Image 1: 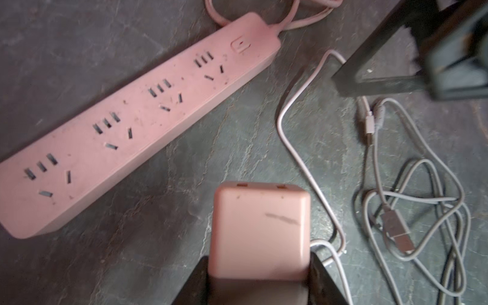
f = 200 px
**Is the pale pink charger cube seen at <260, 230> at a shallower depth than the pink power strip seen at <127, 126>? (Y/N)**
Y.

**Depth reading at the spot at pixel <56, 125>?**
6.5 inches.

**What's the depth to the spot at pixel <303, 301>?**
3.1 inches.

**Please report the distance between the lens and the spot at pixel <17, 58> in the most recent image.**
6.7 inches.

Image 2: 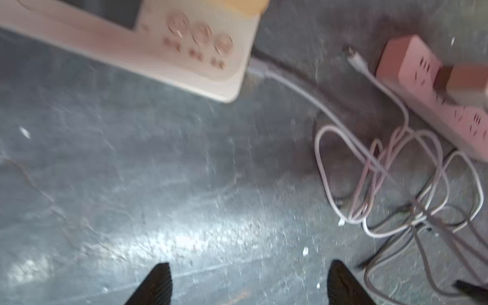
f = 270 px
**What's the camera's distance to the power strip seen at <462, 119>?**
11.8 inches.

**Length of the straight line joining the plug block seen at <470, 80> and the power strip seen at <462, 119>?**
3.1 inches.

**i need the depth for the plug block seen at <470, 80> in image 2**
9.2 inches.

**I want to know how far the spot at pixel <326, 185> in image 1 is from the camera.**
7.8 inches.

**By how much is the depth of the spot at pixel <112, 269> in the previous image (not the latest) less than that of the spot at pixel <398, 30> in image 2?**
4.5 inches.

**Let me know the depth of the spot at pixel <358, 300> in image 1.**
7.1 inches.

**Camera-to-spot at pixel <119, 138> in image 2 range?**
6.8 inches.

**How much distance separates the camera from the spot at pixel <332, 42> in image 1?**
9.6 inches.

